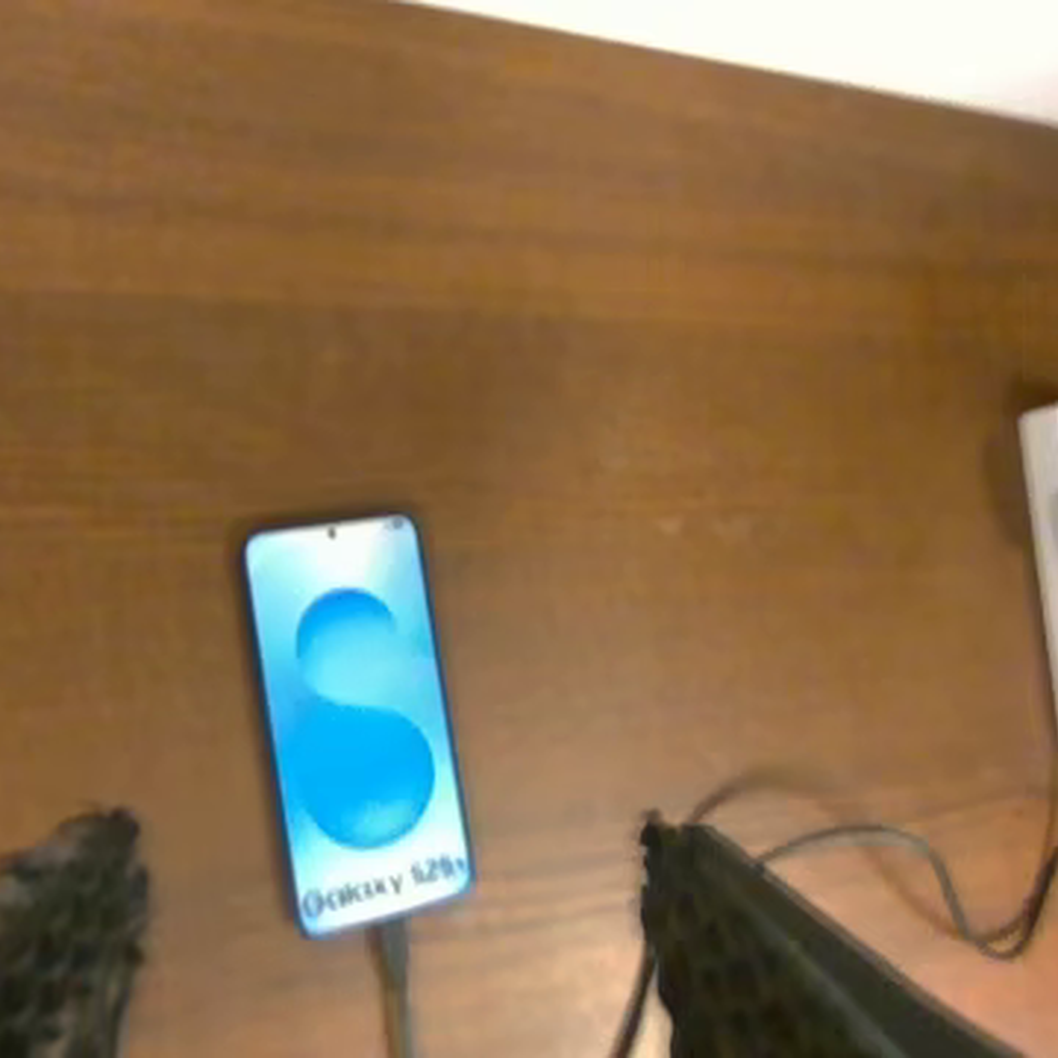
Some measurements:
depth to the phone: 37.7 cm
the phone max extent: 15.8 cm
gripper opening for the phone: 7.2 cm
